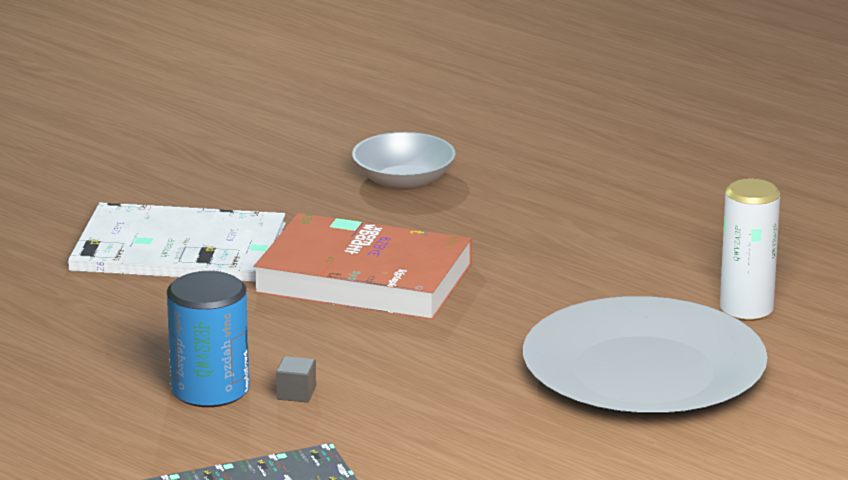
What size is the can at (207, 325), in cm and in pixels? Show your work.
Physical size ≈ 12.6 cm
Endpoints: (206, 271), (210, 406)
Size in pixels = √((210 - 206)² + (406 - 271)²) = 135 px
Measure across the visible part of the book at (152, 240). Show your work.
Physical size ≈ 19.6 cm
Endpoints: (81, 236), (268, 247)
Size in pixels = √((268 - 81)² + (247 - 236)²) = 187 px
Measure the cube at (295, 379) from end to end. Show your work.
Physical size ≈ 3.9 cm
Endpoints: (294, 400), (297, 358)
Size in pixels = √((297 - 294)² + (400 - 358)²) = 42 px
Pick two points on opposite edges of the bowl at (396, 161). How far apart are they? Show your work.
Physical size ≈ 10.5 cm
Endpoints: (355, 161), (452, 161)
Size in pixels = 452 - 355 = 97 px
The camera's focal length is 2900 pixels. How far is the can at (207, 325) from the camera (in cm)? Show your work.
Depth = focal length · physical size / size in pixels = 2900 · 12.6 / 135 = 270.7 cm
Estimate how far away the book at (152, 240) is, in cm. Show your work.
Depth = focal length · physical size / size in pixels = 2900 · 19.6 / 187 = 304.0 cm
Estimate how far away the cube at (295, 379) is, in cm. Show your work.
Depth = focal length · physical size / size in pixels = 2900 · 3.9 / 42 = 269.3 cm
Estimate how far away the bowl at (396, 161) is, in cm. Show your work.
Depth = focal length · physical size / size in pixels = 2900 · 10.5 / 97 = 313.9 cm
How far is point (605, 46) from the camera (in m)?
3.504
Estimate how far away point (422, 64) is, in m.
3.454
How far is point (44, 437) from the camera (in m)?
2.661
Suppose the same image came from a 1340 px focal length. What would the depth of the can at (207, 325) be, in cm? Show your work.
Depth = focal length · physical size / size in pixels = 1340 · 12.6 / 135 = 125.1 cm
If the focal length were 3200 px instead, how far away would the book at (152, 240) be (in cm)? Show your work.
Depth = focal length · physical size / size in pixels = 3200 · 19.6 / 187 = 335.4 cm
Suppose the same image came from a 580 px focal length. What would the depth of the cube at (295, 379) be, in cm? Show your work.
Depth = focal length · physical size / size in pixels = 580 · 3.9 / 42 = 53.9 cm
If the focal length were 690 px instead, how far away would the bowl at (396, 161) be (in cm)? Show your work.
Depth = focal length · physical size / size in pixels = 690 · 10.5 / 97 = 74.7 cm
